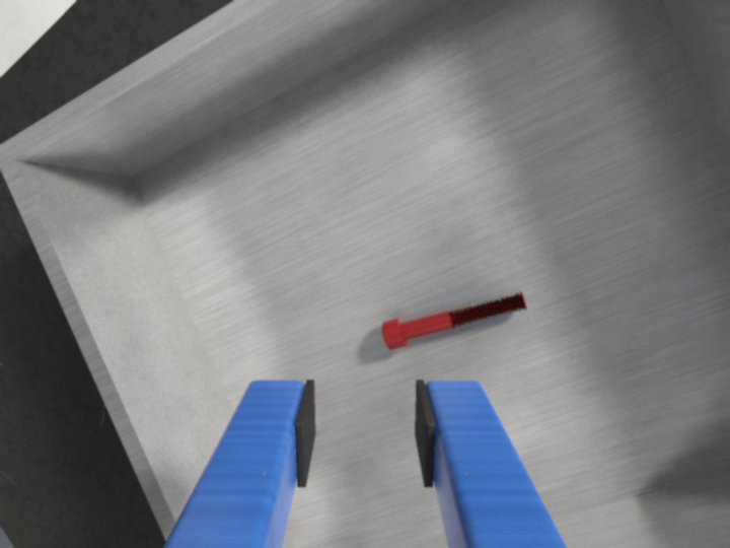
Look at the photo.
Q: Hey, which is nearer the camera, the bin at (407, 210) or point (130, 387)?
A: Point (130, 387).
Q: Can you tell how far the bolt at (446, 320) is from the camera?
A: 187 mm.
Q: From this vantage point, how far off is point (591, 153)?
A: 180 mm.
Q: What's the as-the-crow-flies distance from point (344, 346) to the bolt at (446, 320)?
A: 47 mm.
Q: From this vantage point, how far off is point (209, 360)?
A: 219 mm.
